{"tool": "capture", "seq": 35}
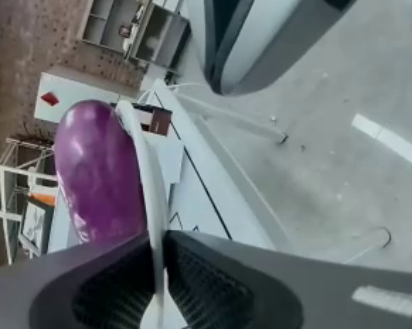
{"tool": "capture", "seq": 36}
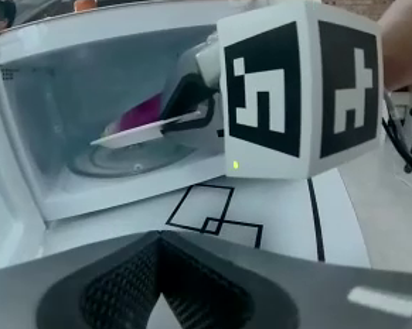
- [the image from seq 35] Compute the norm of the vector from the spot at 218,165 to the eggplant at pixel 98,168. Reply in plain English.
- About 31.0 centimetres apart.
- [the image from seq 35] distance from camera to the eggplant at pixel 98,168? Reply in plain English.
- Estimated at 10.6 centimetres.
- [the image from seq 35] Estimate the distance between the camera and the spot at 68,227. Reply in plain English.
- Roughly 35.8 centimetres.
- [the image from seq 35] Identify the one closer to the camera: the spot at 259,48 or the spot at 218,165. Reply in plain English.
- The spot at 259,48.
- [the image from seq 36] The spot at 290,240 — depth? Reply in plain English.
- I'd estimate 22.6 centimetres.
